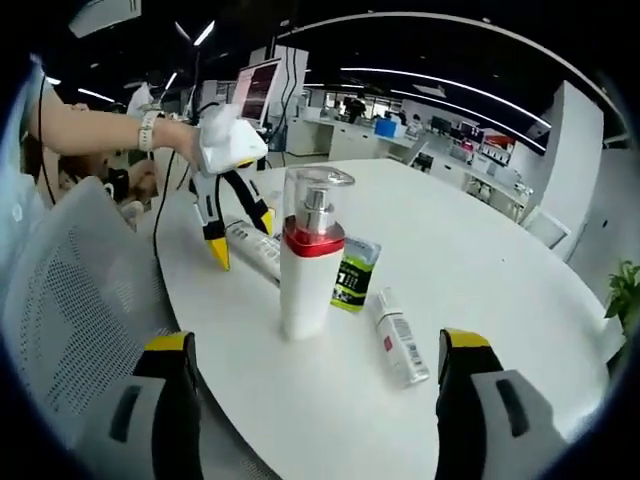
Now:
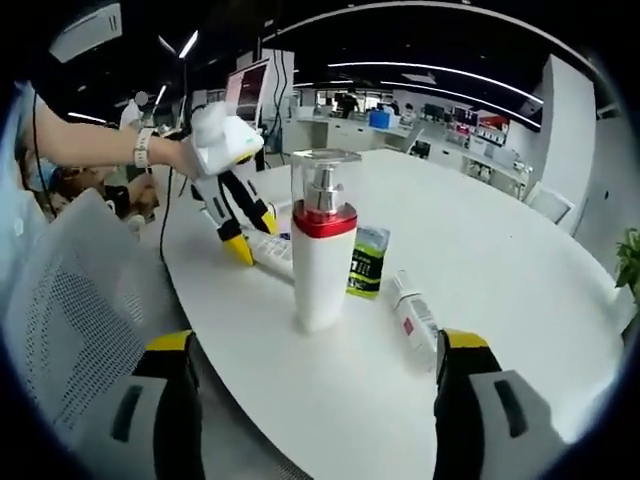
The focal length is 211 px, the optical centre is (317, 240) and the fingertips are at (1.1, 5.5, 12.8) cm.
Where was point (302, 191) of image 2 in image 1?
[294, 207]
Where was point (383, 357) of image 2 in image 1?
[363, 371]
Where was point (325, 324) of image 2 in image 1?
[308, 334]
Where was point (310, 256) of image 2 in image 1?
[296, 271]
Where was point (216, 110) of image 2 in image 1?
[224, 112]
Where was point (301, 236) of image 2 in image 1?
[289, 252]
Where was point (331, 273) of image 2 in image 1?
[316, 289]
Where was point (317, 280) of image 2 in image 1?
[302, 293]
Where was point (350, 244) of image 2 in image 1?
[336, 263]
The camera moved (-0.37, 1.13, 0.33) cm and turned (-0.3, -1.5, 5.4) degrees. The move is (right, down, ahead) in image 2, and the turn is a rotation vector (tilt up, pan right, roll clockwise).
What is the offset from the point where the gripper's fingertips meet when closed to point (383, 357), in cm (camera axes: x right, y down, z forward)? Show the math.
In image 1: (363, 371)
Lens distortion: too large to triangulate
Depth ≈ 17.5 cm
Right of the camera ≈ 6.4 cm
Down from the camera ≈ 11.4 cm
From the fingertips = (right, down, depth) − fingertips = (6.4, 11.4, 17.5) − (1.1, 5.5, 12.8) = (5.3, 5.9, 4.7) cm
Between the fingers? no
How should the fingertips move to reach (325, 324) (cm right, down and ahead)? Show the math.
In image 1: (308, 334)
Lens distortion: small
With the camera's turn undone = (308, 334) rotated by (0.3, 1.5, -5.4) degrees = (322, 333)
Parallax in y = 333 − 324 = 9 px, too small to triangulate
Depth ≈ 19.7 cm
Right of the camera ≈ 0.8 cm
Down from the camera ≈ 8.3 cm
From the fingertips = (right, down, depth) − fingertips = (0.8, 8.3, 19.7) − (1.1, 5.5, 12.8) = (-0.3, 2.8, 6.9) cm
Between the fingers? no
